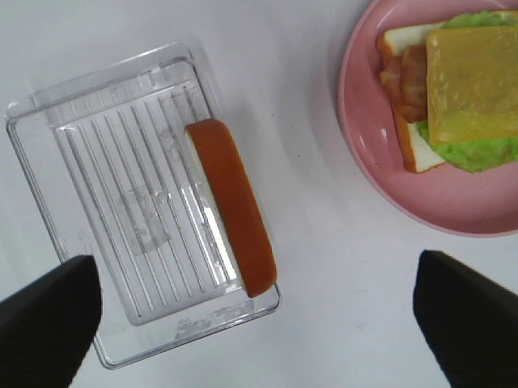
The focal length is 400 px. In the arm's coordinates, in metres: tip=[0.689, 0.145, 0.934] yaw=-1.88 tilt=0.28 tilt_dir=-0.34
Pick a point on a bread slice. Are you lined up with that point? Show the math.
Bread slice: pixel (419, 158)
Where the gripper would land: (253, 230)
Gap right in the image ≈ 0.125 m
Gap up in the image ≈ 0.032 m
Image right, in the arm's axes = (cos(yaw), sin(yaw)) = (cos(-1.88), sin(-1.88)) = (-0.304, -0.953)
Image up, in the arm's axes = (-sin(yaw), cos(yaw)) = (0.953, -0.304)
Move = gap right × image right + gap up × image up = 0.125 × (-0.304, -0.953) + 0.032 × (0.953, -0.304) = (-0.008, -0.129) m
Target = tip + move = (0.689, 0.145) + (-0.008, -0.129) = (0.681, 0.016) m
Distance to move = √((-0.008)² + (-0.129)²) = 0.129 m
Lined up (within 0.02 m)? 0.129 ≥ 0.02, so no
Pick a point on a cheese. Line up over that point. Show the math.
Cheese: pixel (472, 77)
Where the gripper would land: (253, 230)
Gap right in the image ≈ 0.156 m
Gap up in the image ≈ 0.090 m
Image right, in the arm's axes = (cos(yaw), sin(yaw)) = (cos(-1.88), sin(-1.88)) = (-0.304, -0.953)
Image up, in the arm's axes = (-sin(yaw), cos(yaw)) = (0.953, -0.304)
Move = gap right × image right + gap up × image up = 0.156 × (-0.304, -0.953) + 0.090 × (0.953, -0.304) = (0.038, -0.176) m
Target = tip + move = (0.689, 0.145) + (0.038, -0.176) = (0.727, -0.031) m
Distance to move = √(0.038² + (-0.176)²) = 0.180 m
Lined up before the move (within 0.02 m)? 0.180 ≥ 0.02, so no
